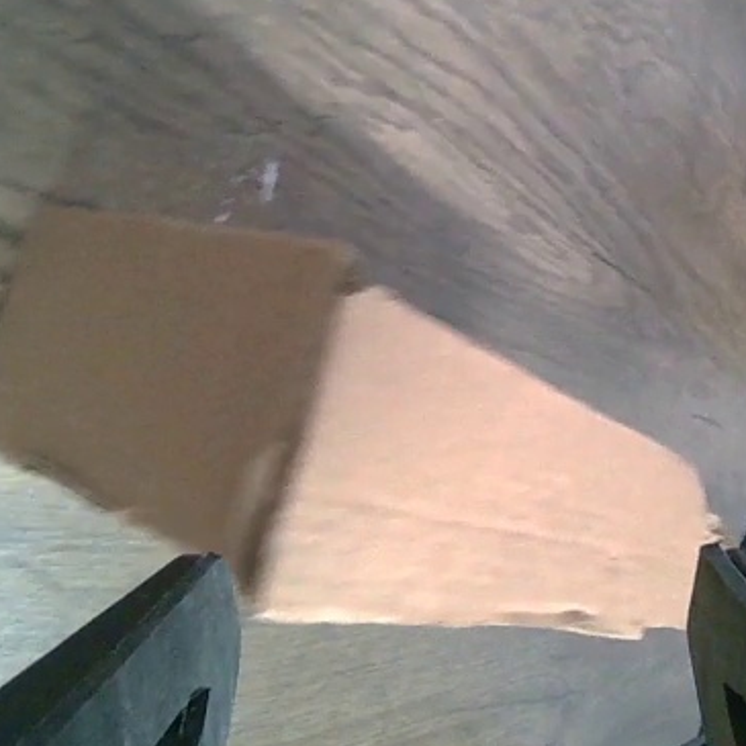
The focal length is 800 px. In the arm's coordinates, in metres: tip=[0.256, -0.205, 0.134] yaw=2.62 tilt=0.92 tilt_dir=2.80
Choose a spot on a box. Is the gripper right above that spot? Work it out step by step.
Box: at (203, 379)
Spot straight below the gripper: (266, 500)
Offset right in the image ≈ 0.004 m
Offset up in the image ≈ 0.013 m
Image right, in the arm's axes = (cos(yaw), sin(yaw)) = (cos(2.62), sin(2.62)) = (-0.867, 0.498)
Image up, in the arm's axes = (-sin(yaw), cos(yaw)) = (-0.498, -0.867)
Move = offset right × image right + offset up × image up = 0.004 × (-0.867, 0.498) + 0.013 × (-0.498, -0.867) = (-0.010, -0.009) m
New position = tip + move = (0.256, -0.205) + (-0.010, -0.009) = (0.246, -0.214) m
Length of the move = √((-0.010)² + (-0.009)²) = 0.013 m
Lined up (within 0.02 m)? 0.013 < 0.02, so yes
